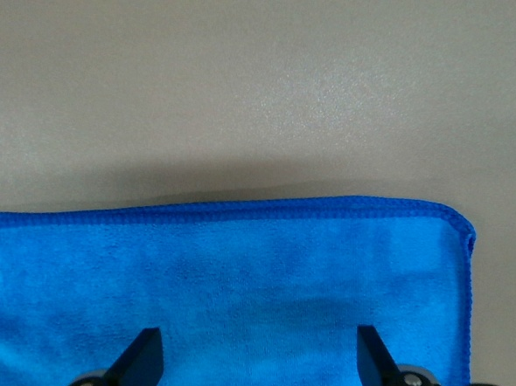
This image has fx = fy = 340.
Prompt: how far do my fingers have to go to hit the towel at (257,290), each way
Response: The fingertips need to go 0.2 cm left, 1.4 cm up and 2.1 cm forward.

